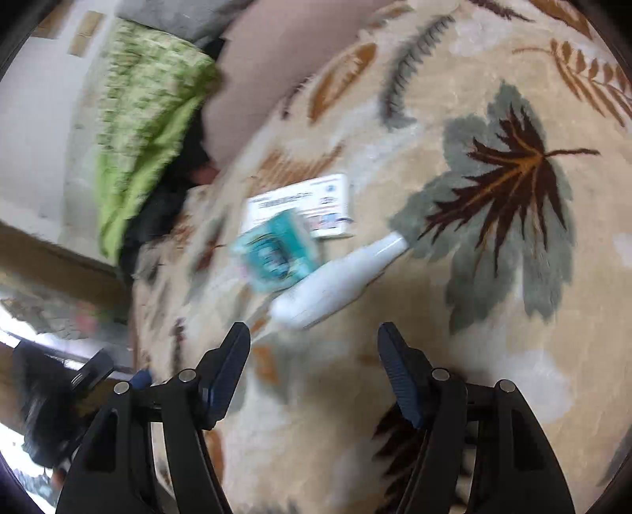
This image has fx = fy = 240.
Comparing the point at (192, 277) and the point at (444, 271), the smaller distance from the camera belongs to the point at (444, 271).
Along the camera's viewing axis, the point at (465, 320) is 10.2 centimetres out.
The photo places the point at (444, 225) at a depth of 12.7 centimetres.
The point at (465, 313) appears at a camera distance of 10.4 centimetres.
Of the point at (353, 92) and the point at (400, 337), nearest the camera position is the point at (400, 337).
The distance of the point at (192, 277) from the point at (444, 271) is about 38.0 centimetres.
The Euclidean distance from the point at (444, 225) to the point at (465, 313) measures 5.3 centimetres.
